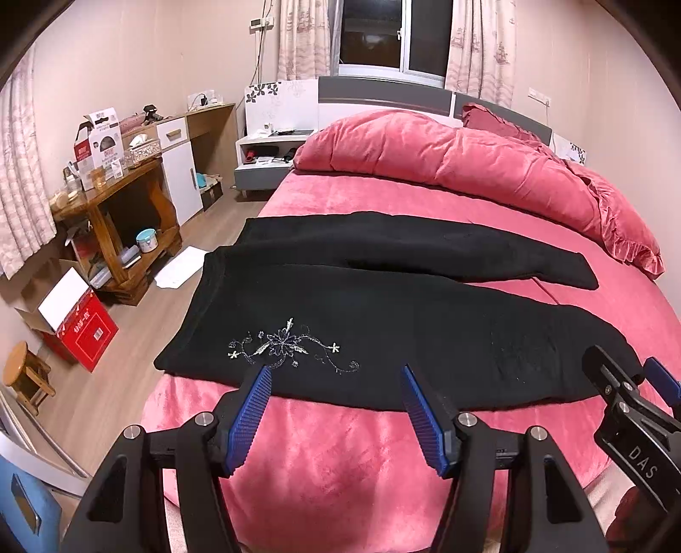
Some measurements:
Compute the depth difference, point (173, 115) minus point (426, 508). Report lengths in cm. Just the number.
=> 121.1
Which lies at a shorter distance from the camera: point (546, 236) or point (194, 331)?
=> point (194, 331)
How much is the distance from point (270, 363) to point (362, 327), in cm? Just the number.
=> 12.1
does point (270, 363) sit further than 20 centimetres away from the lens
=> yes
Could you check if point (519, 108) is closer to the camera than 300 centimetres?
=> yes
what depth is point (362, 327) at
Report lengths in cm. Just the number.
=> 32.2
how far apart point (194, 331) and point (426, 508)
Report lengths in cm. Just the number.
=> 34.2
